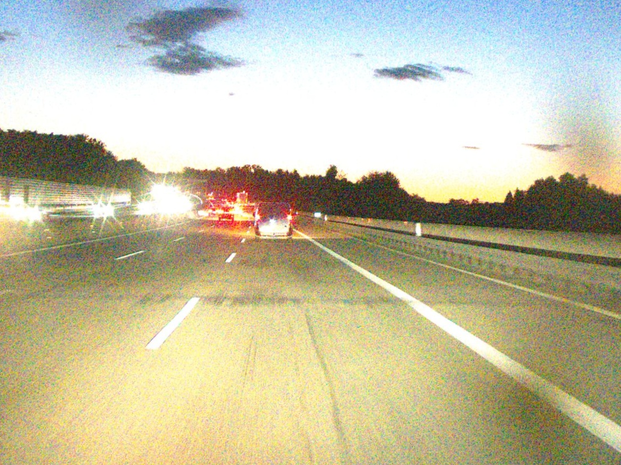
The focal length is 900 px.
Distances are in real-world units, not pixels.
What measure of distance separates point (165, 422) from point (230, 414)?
1.75 ft

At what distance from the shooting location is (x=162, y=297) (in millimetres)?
16162

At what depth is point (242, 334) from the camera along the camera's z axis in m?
11.8

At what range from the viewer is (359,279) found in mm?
21786

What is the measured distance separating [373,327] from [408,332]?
1.75ft

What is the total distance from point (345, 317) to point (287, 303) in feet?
7.05

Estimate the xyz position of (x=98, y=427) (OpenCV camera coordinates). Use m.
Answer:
(-1.52, 1.34, 6.50)

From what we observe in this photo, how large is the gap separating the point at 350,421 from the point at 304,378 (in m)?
1.88

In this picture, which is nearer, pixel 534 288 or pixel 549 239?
pixel 534 288

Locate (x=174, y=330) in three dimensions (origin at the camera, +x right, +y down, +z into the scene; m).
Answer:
(-1.79, 1.23, 11.85)

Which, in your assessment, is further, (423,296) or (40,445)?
(423,296)

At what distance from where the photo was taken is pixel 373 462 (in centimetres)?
570

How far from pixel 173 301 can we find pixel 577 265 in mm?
7806

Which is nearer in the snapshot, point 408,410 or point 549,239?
point 408,410

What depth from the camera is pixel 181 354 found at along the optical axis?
9916 millimetres

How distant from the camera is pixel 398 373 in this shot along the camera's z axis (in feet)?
29.5

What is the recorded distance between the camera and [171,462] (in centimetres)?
561

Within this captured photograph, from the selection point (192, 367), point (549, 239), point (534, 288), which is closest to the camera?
point (192, 367)

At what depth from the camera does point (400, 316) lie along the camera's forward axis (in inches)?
547

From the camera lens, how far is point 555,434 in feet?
21.8

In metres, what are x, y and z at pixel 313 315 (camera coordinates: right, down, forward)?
(0.05, 1.22, 13.87)

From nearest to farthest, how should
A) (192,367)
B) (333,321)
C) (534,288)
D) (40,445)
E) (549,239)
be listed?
(40,445) → (192,367) → (333,321) → (534,288) → (549,239)

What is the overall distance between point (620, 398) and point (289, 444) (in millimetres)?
3290
